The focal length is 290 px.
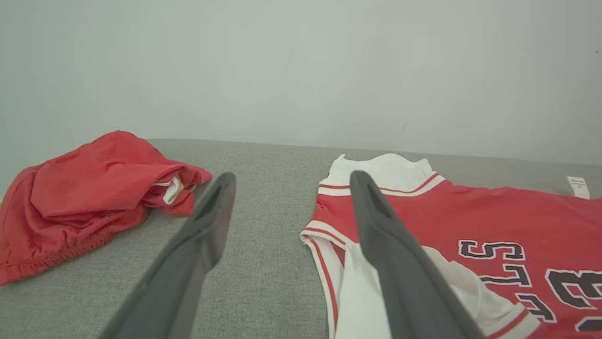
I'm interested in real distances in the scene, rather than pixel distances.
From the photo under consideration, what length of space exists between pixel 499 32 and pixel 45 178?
77.3 centimetres

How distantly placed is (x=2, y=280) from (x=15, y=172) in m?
0.667

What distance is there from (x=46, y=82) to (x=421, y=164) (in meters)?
0.754

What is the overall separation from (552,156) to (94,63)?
106.5cm

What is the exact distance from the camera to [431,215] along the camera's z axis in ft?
1.035

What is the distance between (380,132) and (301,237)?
1.475ft

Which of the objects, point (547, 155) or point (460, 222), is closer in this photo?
point (460, 222)

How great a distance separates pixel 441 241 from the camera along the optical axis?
0.934 ft

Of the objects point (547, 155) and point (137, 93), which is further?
point (547, 155)

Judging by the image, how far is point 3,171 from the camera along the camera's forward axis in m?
0.659

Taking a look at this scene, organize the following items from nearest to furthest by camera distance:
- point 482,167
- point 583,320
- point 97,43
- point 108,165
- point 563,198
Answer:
point 583,320, point 108,165, point 563,198, point 482,167, point 97,43

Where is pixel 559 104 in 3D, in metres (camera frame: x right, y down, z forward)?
(0.587, -0.147, 0.647)

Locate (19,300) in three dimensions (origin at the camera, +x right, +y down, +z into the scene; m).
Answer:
(-0.221, 0.104, 0.203)

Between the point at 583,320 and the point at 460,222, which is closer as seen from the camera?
the point at 583,320

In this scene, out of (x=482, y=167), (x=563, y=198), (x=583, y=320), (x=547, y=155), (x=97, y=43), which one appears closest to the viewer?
(x=583, y=320)

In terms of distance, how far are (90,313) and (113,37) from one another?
55.0cm

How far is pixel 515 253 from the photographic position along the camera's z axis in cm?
28.0

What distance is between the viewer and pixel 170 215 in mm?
282

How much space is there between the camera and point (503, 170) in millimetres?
464

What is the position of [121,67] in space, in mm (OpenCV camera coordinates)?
(-371, -213, 568)

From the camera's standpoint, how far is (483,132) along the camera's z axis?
2.190 ft

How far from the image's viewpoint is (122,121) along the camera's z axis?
617mm

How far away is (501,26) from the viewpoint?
56.9cm
